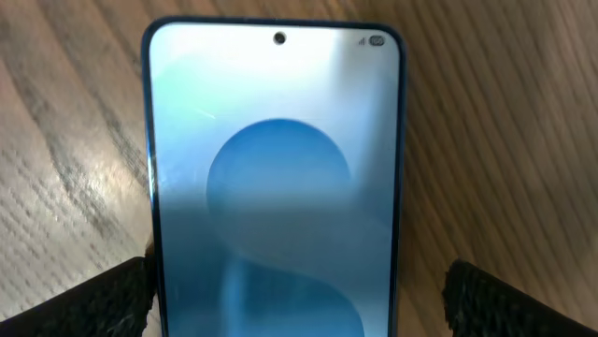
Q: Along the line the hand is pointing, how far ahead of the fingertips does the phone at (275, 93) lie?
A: 18 millimeters
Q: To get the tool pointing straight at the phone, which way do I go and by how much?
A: Left by 7 millimeters; up by 53 millimeters
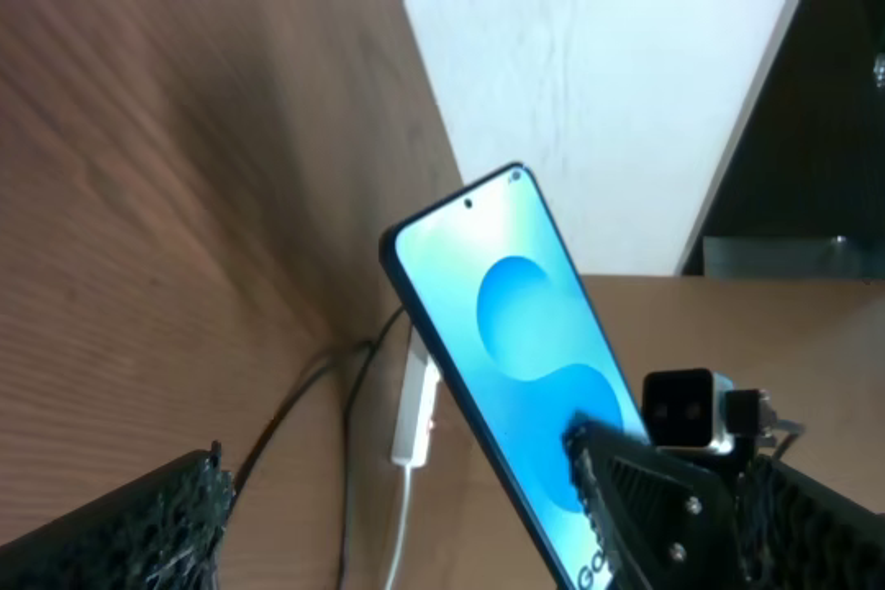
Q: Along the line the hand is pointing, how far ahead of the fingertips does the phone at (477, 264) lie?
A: 100 millimeters
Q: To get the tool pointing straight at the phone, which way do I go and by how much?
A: Left by 3 millimeters; up by 1 millimeter
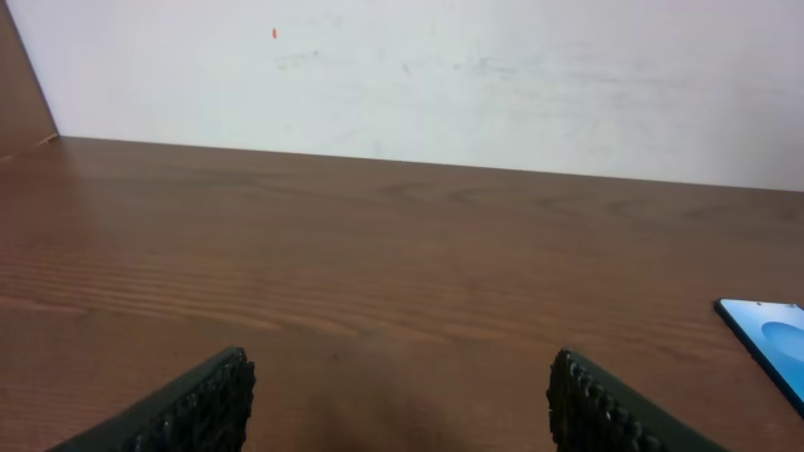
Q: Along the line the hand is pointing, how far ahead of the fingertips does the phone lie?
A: 203 millimeters
